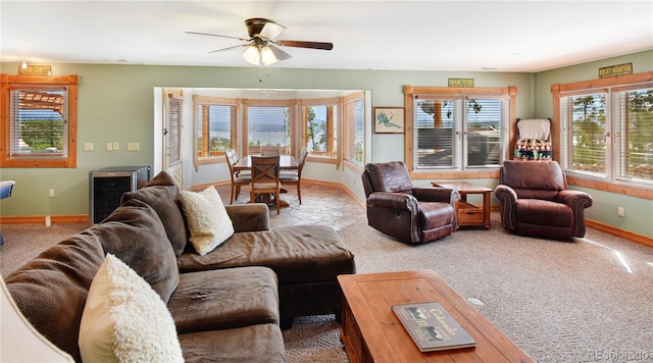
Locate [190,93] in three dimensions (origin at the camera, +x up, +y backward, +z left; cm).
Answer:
(191, -802, 295)

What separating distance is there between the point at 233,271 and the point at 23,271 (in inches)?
48.5

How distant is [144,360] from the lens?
38.5 inches

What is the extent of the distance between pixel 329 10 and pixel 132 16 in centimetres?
173

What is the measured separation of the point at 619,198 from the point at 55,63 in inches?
313

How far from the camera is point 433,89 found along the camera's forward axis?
5.95 meters

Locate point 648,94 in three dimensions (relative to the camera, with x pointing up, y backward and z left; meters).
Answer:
(1.07, -4.52, -3.93)

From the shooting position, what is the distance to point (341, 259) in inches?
100.0

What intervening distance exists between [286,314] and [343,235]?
246 centimetres

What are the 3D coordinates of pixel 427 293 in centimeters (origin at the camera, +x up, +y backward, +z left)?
(-63, -209, -57)

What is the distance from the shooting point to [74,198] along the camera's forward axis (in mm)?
5445

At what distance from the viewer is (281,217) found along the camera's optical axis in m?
5.82

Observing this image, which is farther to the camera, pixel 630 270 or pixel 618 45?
pixel 618 45

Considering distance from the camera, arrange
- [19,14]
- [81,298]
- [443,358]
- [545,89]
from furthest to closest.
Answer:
[545,89], [19,14], [443,358], [81,298]

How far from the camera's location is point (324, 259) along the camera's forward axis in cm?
252

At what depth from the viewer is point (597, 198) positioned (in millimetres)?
5168

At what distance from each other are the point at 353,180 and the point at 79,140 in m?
4.73

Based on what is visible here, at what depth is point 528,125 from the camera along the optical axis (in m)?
5.91

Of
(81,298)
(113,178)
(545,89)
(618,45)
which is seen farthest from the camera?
(545,89)

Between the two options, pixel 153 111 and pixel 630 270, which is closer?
pixel 630 270

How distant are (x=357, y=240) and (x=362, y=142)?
2.58 m

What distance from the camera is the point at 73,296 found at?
1.14 m

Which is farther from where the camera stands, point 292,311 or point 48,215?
point 48,215
